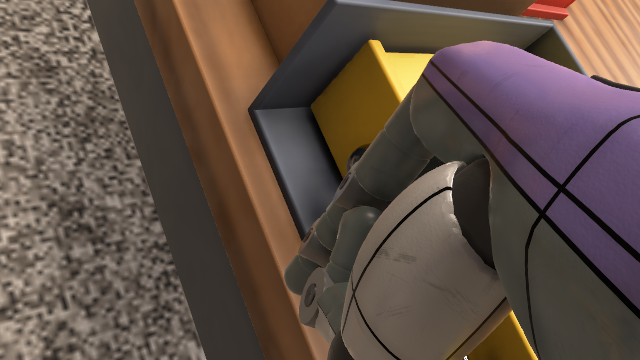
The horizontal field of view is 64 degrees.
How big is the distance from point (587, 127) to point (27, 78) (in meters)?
1.337

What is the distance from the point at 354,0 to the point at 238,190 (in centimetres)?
12.2

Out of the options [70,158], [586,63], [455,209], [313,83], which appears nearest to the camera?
[455,209]

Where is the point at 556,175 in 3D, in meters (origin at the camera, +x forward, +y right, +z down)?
(0.070, 0.032, -0.001)

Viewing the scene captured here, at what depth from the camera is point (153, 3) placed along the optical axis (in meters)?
0.350

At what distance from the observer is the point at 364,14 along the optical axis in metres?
0.262

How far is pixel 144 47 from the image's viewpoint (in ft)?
1.382

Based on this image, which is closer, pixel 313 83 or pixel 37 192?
pixel 313 83

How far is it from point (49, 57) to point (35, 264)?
0.523 meters

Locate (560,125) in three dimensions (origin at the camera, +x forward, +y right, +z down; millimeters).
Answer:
(75, 35, -8)

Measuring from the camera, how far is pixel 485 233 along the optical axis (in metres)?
0.085

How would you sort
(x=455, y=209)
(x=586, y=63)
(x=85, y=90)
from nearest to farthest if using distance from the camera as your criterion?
(x=455, y=209) → (x=586, y=63) → (x=85, y=90)

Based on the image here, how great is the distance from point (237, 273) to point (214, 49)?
141 mm

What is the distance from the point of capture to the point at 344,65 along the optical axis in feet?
0.993

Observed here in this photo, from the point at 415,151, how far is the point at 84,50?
4.420ft

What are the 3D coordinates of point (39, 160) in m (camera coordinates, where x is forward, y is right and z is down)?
(1.106, -0.605, -0.042)

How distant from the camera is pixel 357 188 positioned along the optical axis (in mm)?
155

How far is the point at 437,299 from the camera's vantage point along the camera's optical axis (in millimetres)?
90

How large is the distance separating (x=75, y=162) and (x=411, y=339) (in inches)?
47.05

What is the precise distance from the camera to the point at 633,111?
2.73 inches

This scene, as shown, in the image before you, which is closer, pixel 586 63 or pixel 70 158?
pixel 586 63

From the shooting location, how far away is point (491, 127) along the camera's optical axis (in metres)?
0.091

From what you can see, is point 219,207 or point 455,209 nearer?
point 455,209
